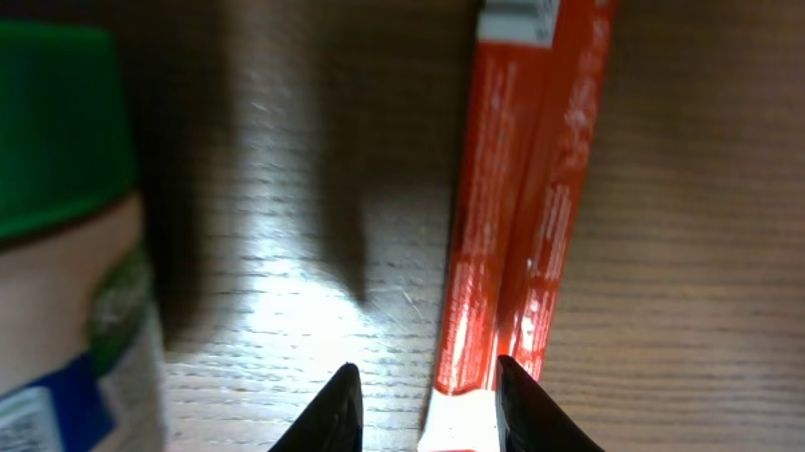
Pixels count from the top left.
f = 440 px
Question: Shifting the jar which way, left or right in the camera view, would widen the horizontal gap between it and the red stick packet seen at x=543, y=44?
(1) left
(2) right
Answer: 1

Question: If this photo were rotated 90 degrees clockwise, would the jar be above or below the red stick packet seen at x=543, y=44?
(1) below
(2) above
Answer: 2

